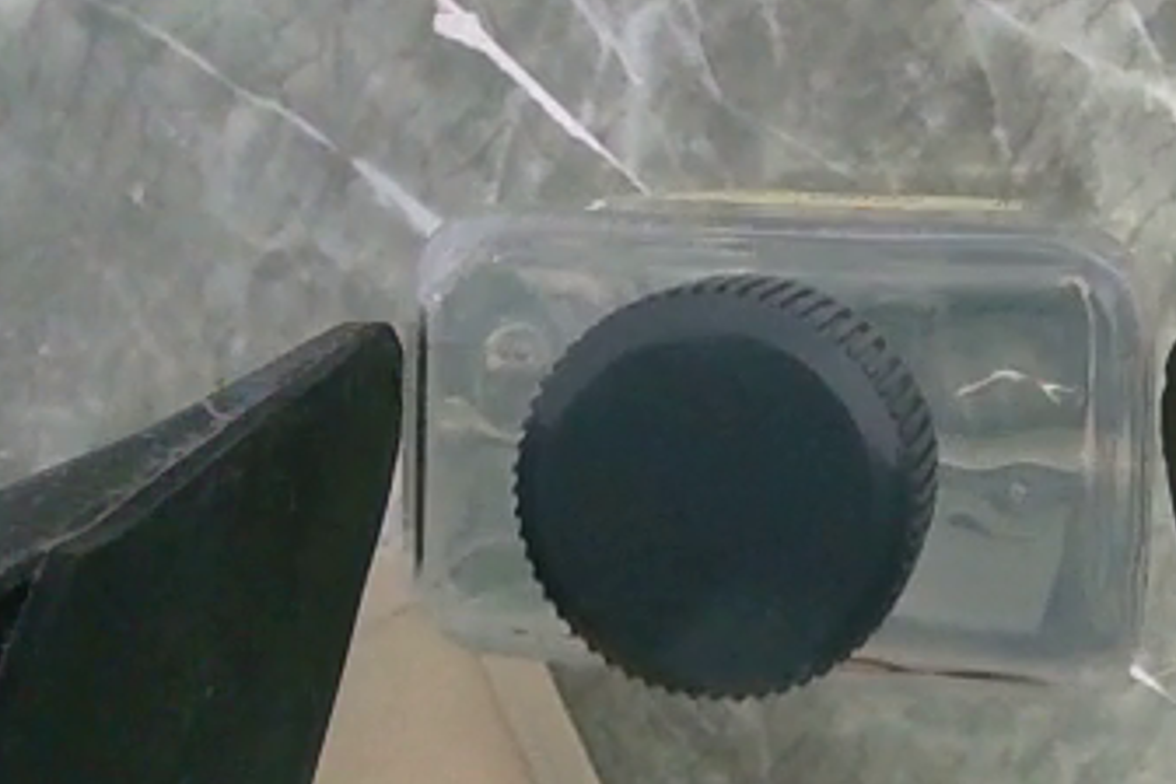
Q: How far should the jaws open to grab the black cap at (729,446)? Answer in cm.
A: 3.5 centimetres
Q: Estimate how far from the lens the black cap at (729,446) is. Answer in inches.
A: 4.4 inches
